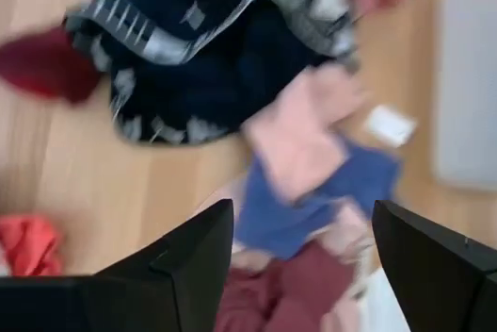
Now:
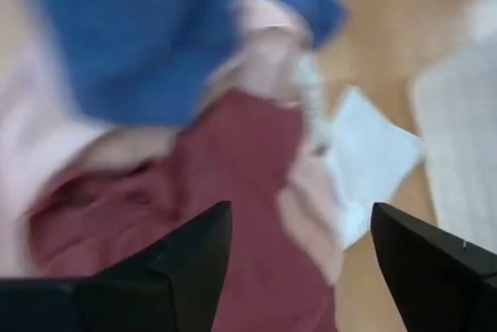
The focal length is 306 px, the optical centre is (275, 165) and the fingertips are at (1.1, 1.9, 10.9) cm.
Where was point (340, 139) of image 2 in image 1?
[372, 292]
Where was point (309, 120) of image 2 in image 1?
[356, 275]
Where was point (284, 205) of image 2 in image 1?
[323, 323]
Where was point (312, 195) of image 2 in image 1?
[343, 324]
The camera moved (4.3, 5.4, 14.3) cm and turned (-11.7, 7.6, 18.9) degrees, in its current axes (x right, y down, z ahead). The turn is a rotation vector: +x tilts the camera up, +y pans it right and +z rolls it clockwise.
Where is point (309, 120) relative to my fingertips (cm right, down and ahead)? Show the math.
Same point in image 1: (356, 275)
Lens distortion: small
Corrected for the turn = (356, 275) rotated by (11.7, -7.6, -18.9) degrees = (331, 184)
Disparity in y = 184 - 120 = 64 px
Pixels from centre = 184 - 165 = 19 px
Depth = (focal length × move down - pixels from centre × move ahead) / disparity = (306 × 5.4 - 19 × 14.3) / 64 = (1652.4 - 271.7) / 64 = 1380.7 / 64 = 21.6 cm
Right of the camera = (x - centre x) × depth / focal length = (309 - 275) × 21.6 / 306 = 2.4 cm
Down from the camera = (y - centre y) × depth / focal length = (120 - 165) × 21.6 / 306 = -3.2 cm
From the fingertips = (right, down, depth) - fingertips = (2.4, -3.2, 21.6) - (1.1, 1.9, 10.9) = (1.3, -5.1, 10.7) cm
Would the fingertips close on that exact spot? no
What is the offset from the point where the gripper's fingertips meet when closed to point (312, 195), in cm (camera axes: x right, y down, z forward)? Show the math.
Same point in image 1: (343, 324)
Lens distortion: small
Corrected for the turn = (343, 324) rotated by (11.7, -7.6, -18.9) degrees = (332, 229)
Disparity in y = 229 - 195 = 34 px
Pixels from centre = 229 - 165 = 64 px
Depth = (focal length × move down - pixels from centre × move ahead) / disparity = (306 × 5.4 - 64 × 14.3) / 34 = (1652.4 - 915.2) / 34 = 737.2 / 34 = 21.7 cm
Right of the camera = (x - centre x) × depth / focal length = (312 - 275) × 21.7 / 306 = 2.6 cm
Down from the camera = (y - centre y) × depth / focal length = (195 - 165) × 21.7 / 306 = 2.1 cm
From the fingertips = (right, down, depth) - fingertips = (2.6, 2.1, 21.7) - (1.1, 1.9, 10.9) = (1.5, 0.2, 10.8) cm
Would the fingertips close on that exact spot? no
